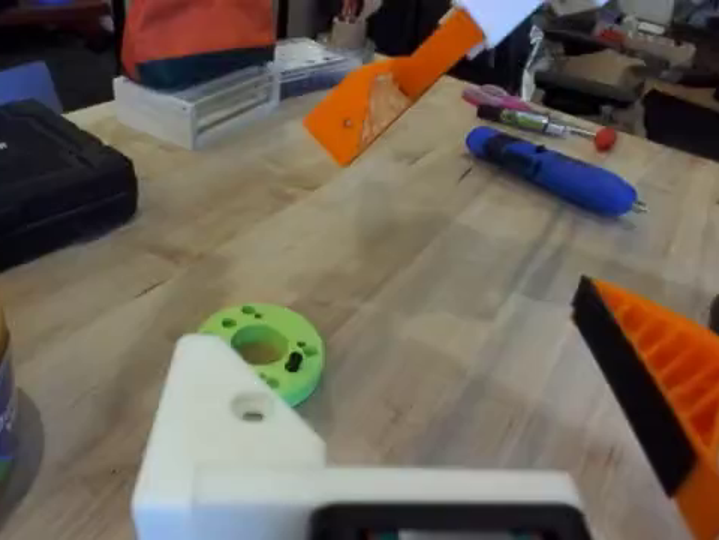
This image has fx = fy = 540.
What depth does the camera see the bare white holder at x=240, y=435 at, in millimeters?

99

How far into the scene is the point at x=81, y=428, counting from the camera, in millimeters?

308

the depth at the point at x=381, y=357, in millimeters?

398

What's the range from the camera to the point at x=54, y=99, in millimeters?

1444

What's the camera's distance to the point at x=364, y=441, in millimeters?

337

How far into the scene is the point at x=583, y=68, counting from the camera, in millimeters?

1545

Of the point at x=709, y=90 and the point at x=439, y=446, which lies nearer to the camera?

point at x=439, y=446

